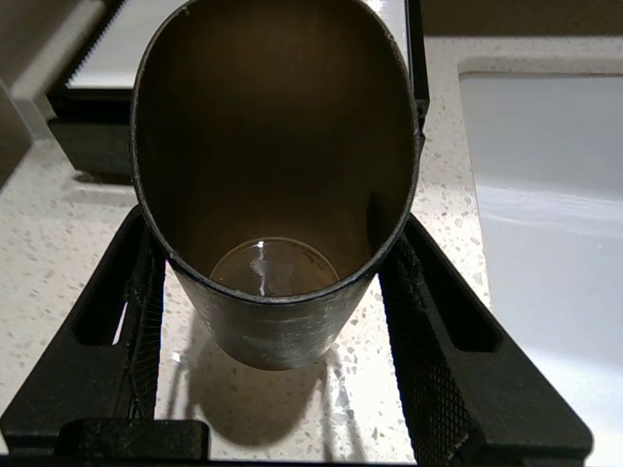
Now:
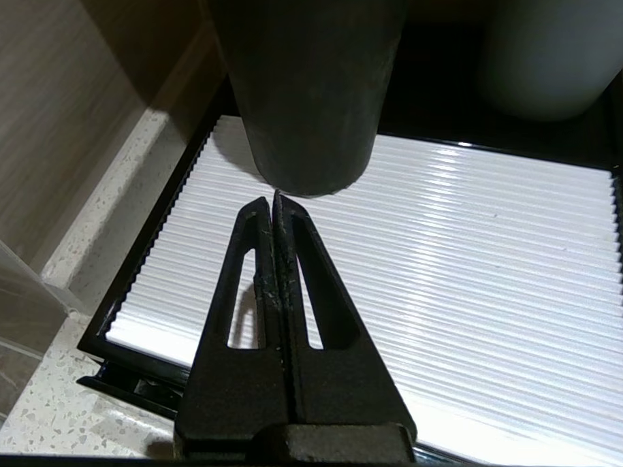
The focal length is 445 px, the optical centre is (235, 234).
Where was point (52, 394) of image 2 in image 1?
[26, 187]
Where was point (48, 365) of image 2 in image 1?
[21, 173]
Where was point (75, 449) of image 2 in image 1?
[48, 214]
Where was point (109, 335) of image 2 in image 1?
[68, 85]
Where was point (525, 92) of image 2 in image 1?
out of view
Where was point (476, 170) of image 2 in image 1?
out of view
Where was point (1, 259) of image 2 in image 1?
out of view
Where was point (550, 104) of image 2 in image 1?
out of view
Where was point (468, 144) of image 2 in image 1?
out of view
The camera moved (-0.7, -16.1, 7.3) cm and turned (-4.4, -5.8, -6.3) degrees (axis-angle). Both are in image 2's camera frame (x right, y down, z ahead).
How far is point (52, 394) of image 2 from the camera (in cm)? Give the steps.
In image 1: (26, 187)
Lens distortion: small
Corrected for the turn = (26, 187) rotated by (4.4, 5.8, 6.3) degrees = (84, 135)
Shift in y = 135 - 394 = -259 px
Pixels from centre = 135 - 234 = -99 px
Depth = (focal length × move down - pixels from centre × move ahead) / shift = (445 × (-16.1) - (-99) × 7.3) / (-259) = (-7164.5 - (-722.7)) / (-259) = -6441.8 / (-259) = 24.9 cm
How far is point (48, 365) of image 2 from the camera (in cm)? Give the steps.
In image 1: (21, 173)
Lens distortion: small
Corrected for the turn = (21, 173) rotated by (4.4, 5.8, 6.3) degrees = (81, 121)
Shift in y = 121 - 365 = -244 px
Pixels from centre = 121 - 234 = -113 px
Depth = (focal length × move down - pixels from centre × move ahead) / shift = (445 × (-16.1) - (-113) × 7.3) / (-244) = (-7164.5 - (-824.9)) / (-244) = -6339.6 / (-244) = 26.0 cm
